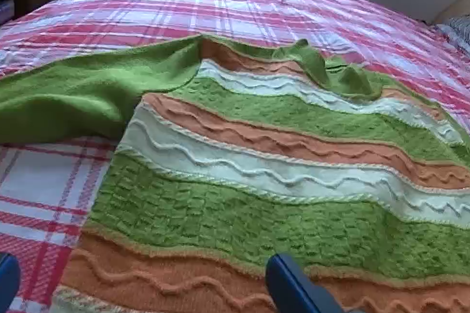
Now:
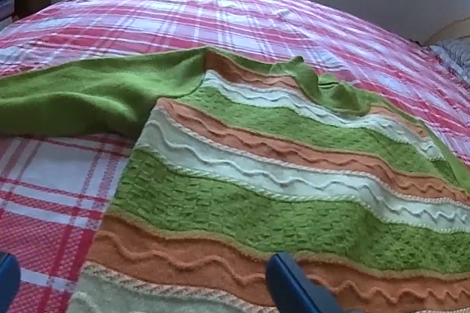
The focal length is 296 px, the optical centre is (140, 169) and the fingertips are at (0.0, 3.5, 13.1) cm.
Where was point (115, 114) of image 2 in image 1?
[96, 115]
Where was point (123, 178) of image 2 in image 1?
[102, 187]
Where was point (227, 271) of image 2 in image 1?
[220, 294]
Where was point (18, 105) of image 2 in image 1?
out of view
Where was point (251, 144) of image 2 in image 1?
[253, 139]
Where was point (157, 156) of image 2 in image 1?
[141, 160]
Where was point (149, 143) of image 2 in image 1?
[132, 146]
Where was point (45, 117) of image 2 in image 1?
[23, 123]
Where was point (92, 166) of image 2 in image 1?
[72, 174]
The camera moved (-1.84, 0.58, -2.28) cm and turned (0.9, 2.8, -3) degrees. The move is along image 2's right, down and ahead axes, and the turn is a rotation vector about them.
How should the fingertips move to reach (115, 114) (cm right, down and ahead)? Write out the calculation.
In image 1: (96, 115)
Lens distortion: small
Corrected for the turn = (96, 115) rotated by (-0.9, -2.8, 3) degrees = (84, 117)
Shift in x = 84 − 115 = -31 px
Pixels from centre = 84 − 140 = -56 px
Depth = (focal length × move right − pixels from centre × move ahead) ÷ shift = (296 × (-1.84) − (-56) × (-2.28)) ÷ (-31) = (-544.64 − 127.68) ÷ (-31) = -672.32 ÷ (-31) = 21.7 cm
Right of the camera = (x − centre x) × depth ÷ focal length = (115 − 140) × 21.7 ÷ 296 = -1.8 cm
Down from the camera = (y − centre y) × depth ÷ focal length = (114 − 169) × 21.7 ÷ 296 = -4.0 cm
From the fingertips = (right, down, depth) − fingertips = (-1.8, -4.0, 21.7) − (0.0, 3.5, 13.1) = (-1.8, -7.5, 8.6) cm
Would the fingertips close on that exact spot? no
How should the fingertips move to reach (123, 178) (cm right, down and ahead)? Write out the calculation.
In image 1: (102, 187)
Lens distortion: small
Corrected for the turn = (102, 187) rotated by (-0.9, -2.8, 3) degrees = (86, 189)
Shift in x = 86 − 123 = -37 px
Pixels from centre = 86 − 140 = -54 px
Depth = (focal length × move right − pixels from centre × move ahead) ÷ shift = (296 × (-1.84) − (-54) × (-2.28)) ÷ (-37) = (-544.64 − 123.12) ÷ (-37) = -667.76 ÷ (-37) = 18.0 cm
Right of the camera = (x − centre x) × depth ÷ focal length = (123 − 140) × 18.0 ÷ 296 = -1.0 cm
Down from the camera = (y − centre y) × depth ÷ focal length = (178 − 169) × 18.0 ÷ 296 = 0.5 cm
From the fingertips = (right, down, depth) − fingertips = (-1.0, 0.5, 18.0) − (0.0, 3.5, 13.1) = (-1.0, -3.0, 4.9) cm
Would the fingertips close on that exact spot? no
